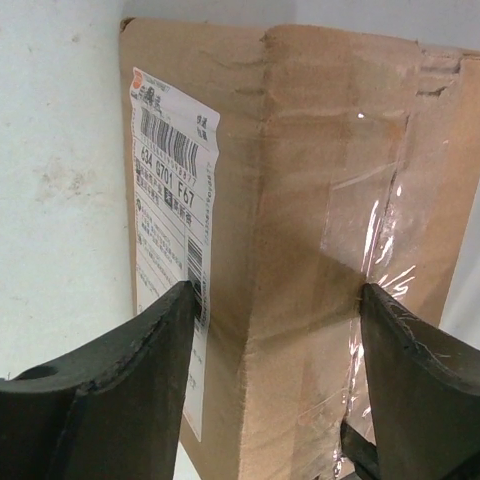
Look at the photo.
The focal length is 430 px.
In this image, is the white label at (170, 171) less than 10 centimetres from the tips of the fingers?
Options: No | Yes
Yes
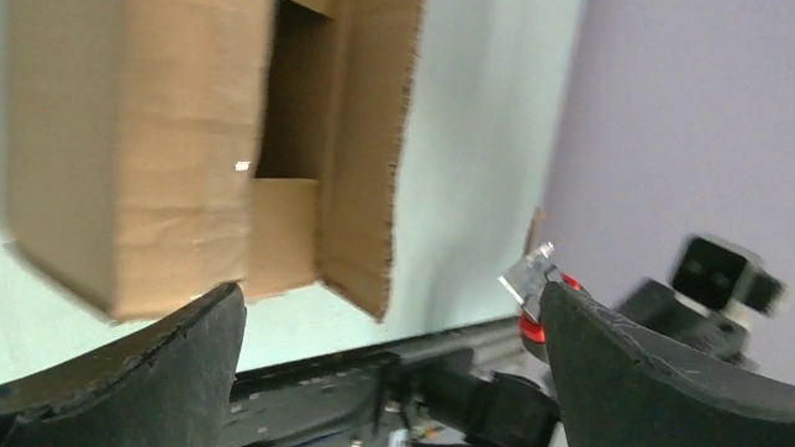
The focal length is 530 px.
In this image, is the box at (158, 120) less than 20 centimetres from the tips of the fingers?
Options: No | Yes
Yes
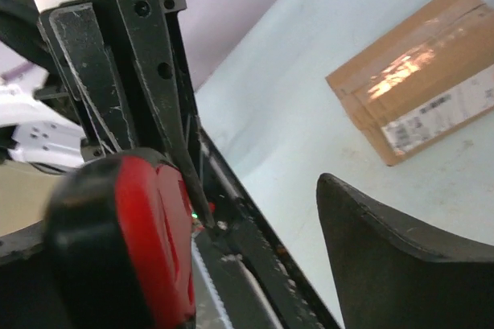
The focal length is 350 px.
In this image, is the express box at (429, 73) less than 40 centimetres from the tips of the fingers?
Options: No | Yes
Yes
